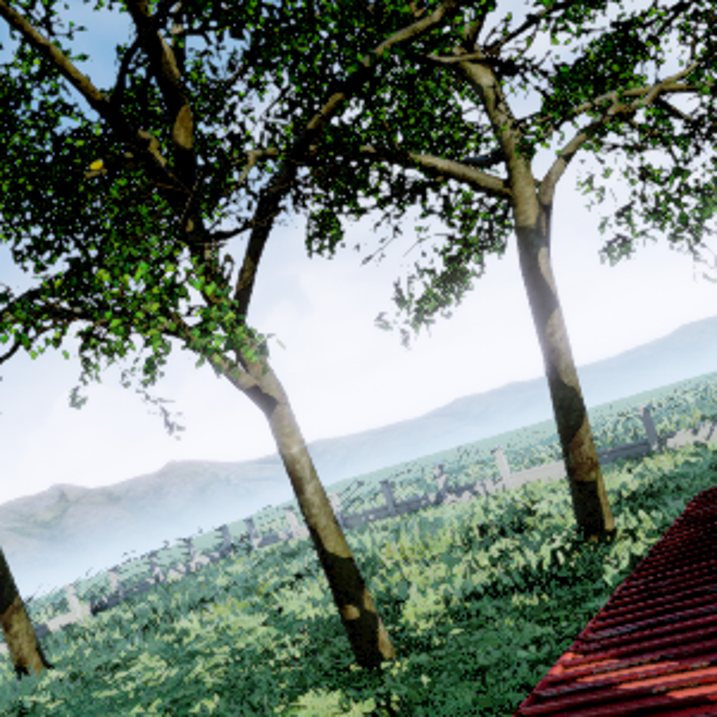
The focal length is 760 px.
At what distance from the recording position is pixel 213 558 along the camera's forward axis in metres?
45.0

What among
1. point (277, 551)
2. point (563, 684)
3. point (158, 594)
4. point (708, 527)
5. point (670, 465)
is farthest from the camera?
point (277, 551)

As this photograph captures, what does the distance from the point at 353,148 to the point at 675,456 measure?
20185 millimetres

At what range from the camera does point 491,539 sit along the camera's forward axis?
2472cm

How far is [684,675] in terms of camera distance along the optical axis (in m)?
3.11

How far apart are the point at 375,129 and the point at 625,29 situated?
2759cm

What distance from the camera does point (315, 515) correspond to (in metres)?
16.0

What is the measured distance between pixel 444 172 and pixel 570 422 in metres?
7.66

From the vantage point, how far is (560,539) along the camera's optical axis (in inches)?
842

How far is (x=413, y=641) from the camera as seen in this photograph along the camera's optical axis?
16.5 m

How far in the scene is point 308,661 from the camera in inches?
677

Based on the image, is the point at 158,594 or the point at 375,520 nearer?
the point at 158,594

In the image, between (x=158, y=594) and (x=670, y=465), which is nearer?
(x=670, y=465)

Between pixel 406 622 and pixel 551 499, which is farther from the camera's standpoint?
pixel 551 499

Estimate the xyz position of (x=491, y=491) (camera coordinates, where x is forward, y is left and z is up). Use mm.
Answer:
(36733, -5902, -6497)

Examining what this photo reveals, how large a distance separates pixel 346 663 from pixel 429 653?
2.08 metres

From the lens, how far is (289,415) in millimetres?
16585

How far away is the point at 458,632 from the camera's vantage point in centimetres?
1630

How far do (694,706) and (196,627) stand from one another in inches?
997

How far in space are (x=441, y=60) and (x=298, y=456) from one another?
26.1ft

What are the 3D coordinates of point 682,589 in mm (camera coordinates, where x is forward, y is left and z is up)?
(4321, -1682, -1273)

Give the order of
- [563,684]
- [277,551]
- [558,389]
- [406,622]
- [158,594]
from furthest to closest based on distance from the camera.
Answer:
[277,551] > [158,594] > [558,389] > [406,622] > [563,684]

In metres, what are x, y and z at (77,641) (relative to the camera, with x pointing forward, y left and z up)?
(29.31, 11.83, -11.99)
